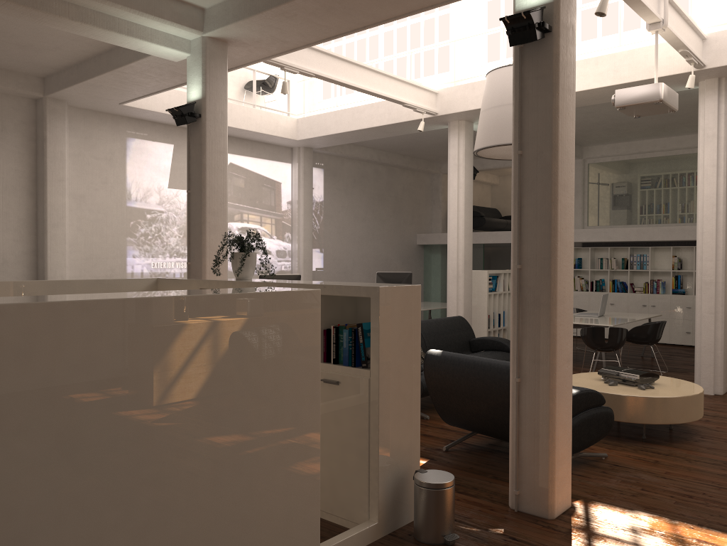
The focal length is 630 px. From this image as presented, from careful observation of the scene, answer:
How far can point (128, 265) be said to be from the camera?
1286 cm

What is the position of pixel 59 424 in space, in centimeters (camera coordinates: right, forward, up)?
(-142, 295, -71)

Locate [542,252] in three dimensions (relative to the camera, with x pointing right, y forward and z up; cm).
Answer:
(146, 515, 17)

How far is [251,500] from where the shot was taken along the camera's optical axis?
3.83 metres

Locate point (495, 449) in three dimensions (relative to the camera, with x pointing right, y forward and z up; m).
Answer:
(1.47, 7.05, -1.98)

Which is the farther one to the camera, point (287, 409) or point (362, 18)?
point (362, 18)

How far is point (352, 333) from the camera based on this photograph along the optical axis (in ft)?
16.2

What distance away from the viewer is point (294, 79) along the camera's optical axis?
1628 centimetres

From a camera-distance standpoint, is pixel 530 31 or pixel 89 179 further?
pixel 89 179

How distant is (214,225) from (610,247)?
12.2m

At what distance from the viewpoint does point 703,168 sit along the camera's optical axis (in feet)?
33.1

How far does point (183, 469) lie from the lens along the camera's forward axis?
346 centimetres

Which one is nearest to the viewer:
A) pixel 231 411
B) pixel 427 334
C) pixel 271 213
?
pixel 231 411

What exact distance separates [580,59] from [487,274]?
4627mm

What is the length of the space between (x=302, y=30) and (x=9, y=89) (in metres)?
6.03

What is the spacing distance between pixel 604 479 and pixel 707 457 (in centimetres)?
155

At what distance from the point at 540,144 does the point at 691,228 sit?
39.1 ft

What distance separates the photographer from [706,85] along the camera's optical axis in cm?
998

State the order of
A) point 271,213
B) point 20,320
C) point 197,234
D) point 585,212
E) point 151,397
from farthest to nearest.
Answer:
point 585,212 > point 271,213 > point 197,234 > point 151,397 > point 20,320

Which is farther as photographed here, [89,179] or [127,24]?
[89,179]

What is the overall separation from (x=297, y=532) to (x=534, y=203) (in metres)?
3.11

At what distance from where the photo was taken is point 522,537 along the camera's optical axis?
4818 mm

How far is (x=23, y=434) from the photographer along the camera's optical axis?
2822 mm
